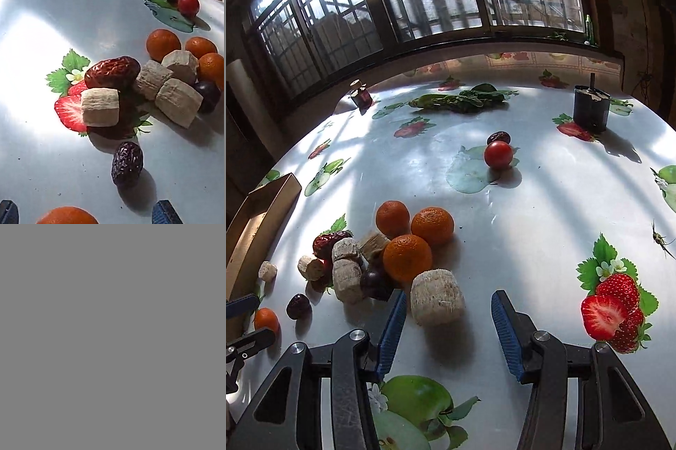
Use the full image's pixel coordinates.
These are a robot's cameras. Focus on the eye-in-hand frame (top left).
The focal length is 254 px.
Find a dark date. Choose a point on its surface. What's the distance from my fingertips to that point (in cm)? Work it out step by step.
Where the fingertips would meet: at (85, 203), depth ~ 13.1 cm
Dark date: at (127, 163), depth ~ 13.6 cm
Forward = object depth - fingertip depth = 13.6 - 13.1 = 0.5 cm
Right of the fingertips ~ 2.3 cm
Down from the fingertips ~ -2.1 cm
Total distance = sqrt(forward**2 + right**2 + down**2) = sqrt(0.5**2 + 2.3**2 + (-2.1)**2) = 3.2 cm
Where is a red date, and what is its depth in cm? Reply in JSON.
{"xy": [113, 72], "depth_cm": 16.6}
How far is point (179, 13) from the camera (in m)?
0.285
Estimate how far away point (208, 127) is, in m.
0.180
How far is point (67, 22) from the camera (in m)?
0.237
